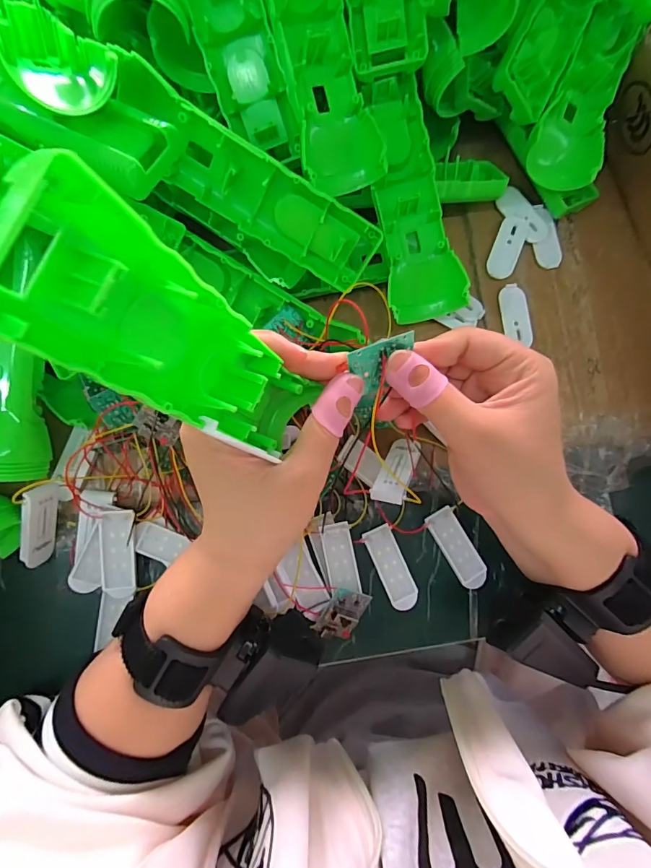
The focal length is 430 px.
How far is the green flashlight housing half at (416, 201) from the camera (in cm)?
28.2
